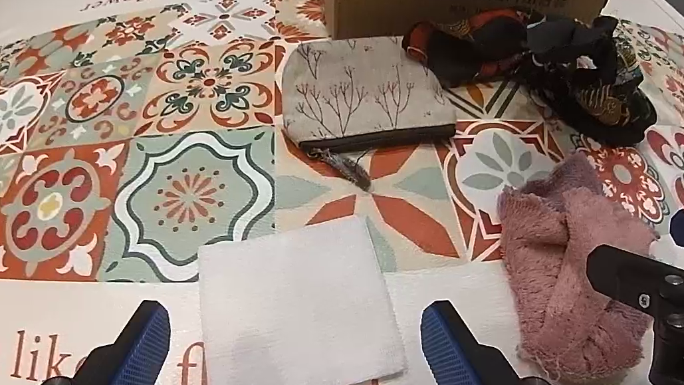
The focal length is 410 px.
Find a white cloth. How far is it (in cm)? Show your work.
Location: (298, 316)
Edges: (203, 331), (387, 295)
Size in the image = √((387 - 203)² + (331 - 295)²) = 187 px
Physical size ≈ 8.1 cm
Distance from the camera = focal length · physical size / size in the image = 410 · 8.1 / 187 = 17.8 cm
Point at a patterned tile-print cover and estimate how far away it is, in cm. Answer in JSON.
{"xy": [106, 147], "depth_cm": 24.0}
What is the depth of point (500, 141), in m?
0.224
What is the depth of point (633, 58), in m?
0.173
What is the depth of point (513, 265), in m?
0.169
